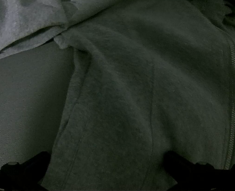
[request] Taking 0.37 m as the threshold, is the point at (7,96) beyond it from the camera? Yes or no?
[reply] no
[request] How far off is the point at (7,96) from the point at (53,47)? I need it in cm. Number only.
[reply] 7.9
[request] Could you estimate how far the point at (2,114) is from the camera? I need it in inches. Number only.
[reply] 6.2
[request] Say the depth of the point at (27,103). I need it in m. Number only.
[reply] 0.166
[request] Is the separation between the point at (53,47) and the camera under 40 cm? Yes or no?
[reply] yes
